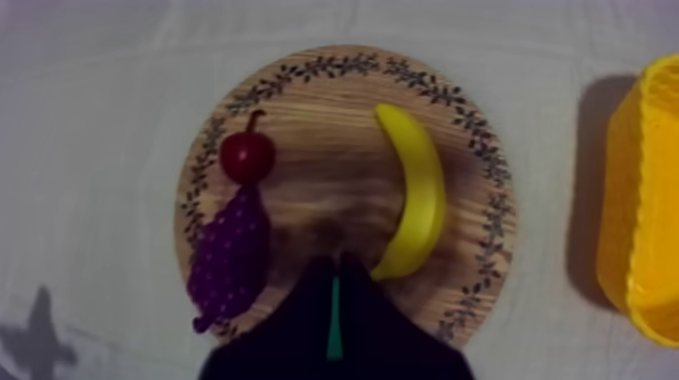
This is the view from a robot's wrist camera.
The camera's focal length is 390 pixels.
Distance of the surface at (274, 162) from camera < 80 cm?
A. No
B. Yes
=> B
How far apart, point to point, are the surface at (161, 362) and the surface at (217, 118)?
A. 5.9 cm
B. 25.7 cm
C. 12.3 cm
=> B
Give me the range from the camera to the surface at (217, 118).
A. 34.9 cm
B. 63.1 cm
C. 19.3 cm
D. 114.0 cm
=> A
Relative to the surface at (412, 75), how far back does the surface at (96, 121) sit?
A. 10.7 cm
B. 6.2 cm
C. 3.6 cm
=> B
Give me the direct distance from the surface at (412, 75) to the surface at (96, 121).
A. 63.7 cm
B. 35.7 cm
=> B
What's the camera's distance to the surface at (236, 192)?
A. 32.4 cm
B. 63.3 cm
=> A
